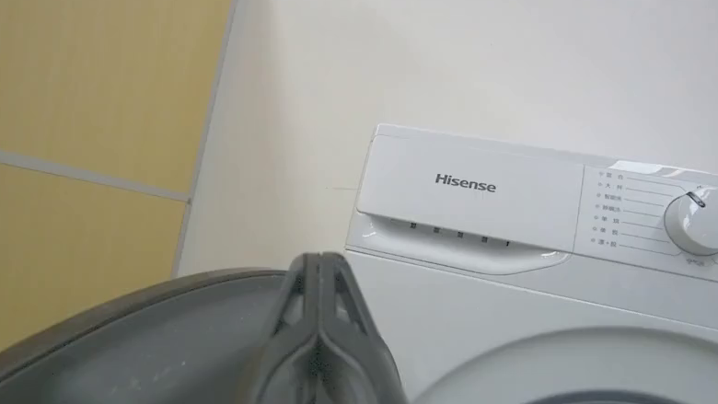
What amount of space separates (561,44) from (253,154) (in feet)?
2.241

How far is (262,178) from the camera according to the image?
1.030m

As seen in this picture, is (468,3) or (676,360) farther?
(468,3)

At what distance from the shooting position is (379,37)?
1.018 m

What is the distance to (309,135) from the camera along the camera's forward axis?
1020 millimetres

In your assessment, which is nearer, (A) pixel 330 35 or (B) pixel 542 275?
(B) pixel 542 275

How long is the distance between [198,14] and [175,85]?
6.46 inches

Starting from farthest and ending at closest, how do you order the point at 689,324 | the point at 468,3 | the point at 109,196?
the point at 468,3, the point at 109,196, the point at 689,324

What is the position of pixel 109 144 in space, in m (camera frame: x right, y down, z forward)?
(-0.450, -0.104, 0.789)

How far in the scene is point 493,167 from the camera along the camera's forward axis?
0.432m

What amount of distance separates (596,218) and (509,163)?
89mm

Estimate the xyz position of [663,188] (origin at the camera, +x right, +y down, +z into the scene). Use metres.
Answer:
(0.268, -0.012, 0.412)

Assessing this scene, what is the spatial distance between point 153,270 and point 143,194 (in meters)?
0.180

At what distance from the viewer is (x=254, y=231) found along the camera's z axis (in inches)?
40.08

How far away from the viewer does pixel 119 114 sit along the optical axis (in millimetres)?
802

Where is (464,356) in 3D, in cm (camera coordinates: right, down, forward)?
(9.4, 14.0, 40.2)

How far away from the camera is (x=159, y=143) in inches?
35.92

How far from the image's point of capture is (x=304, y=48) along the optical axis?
1.048 m

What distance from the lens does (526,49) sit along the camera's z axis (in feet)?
3.132

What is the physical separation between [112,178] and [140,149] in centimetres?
8.4

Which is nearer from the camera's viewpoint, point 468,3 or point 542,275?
point 542,275

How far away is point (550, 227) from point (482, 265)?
0.068 metres

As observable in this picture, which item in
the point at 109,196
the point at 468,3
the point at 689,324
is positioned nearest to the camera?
the point at 689,324
